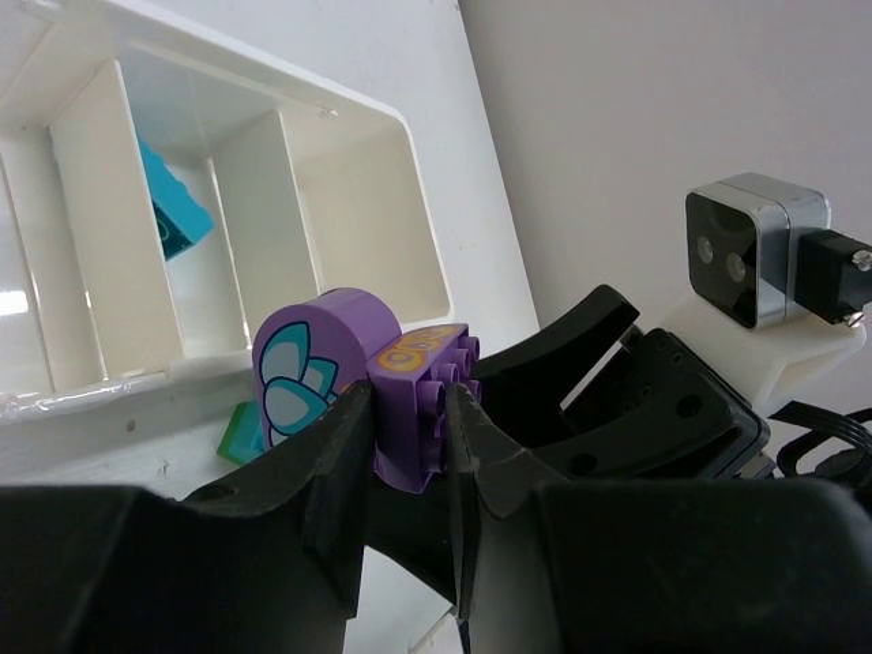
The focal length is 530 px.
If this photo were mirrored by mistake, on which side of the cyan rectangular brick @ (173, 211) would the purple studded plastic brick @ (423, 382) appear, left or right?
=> left
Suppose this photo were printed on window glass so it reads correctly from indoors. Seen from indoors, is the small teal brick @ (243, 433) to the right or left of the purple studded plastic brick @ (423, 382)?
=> left
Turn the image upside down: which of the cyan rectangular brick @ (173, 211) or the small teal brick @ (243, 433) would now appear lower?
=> the cyan rectangular brick
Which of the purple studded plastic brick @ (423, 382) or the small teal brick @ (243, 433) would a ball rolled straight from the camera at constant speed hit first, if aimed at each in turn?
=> the purple studded plastic brick
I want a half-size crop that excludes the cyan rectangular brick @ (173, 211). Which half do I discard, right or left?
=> left
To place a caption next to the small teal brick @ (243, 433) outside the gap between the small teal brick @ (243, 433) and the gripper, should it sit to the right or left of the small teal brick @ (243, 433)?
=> left
